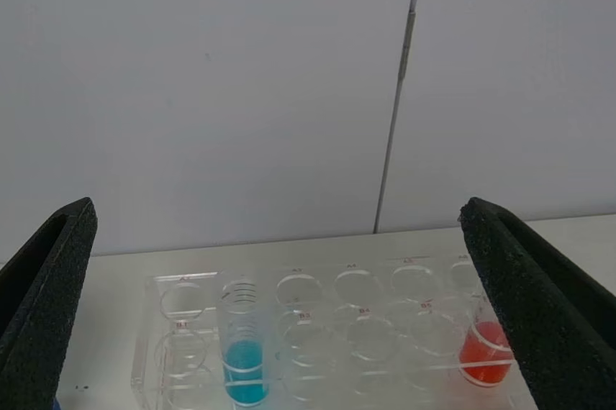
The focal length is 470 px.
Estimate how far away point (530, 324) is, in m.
0.090
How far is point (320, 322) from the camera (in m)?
0.321
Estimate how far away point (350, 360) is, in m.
0.320
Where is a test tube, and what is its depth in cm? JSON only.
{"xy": [240, 320], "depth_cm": 31.4}
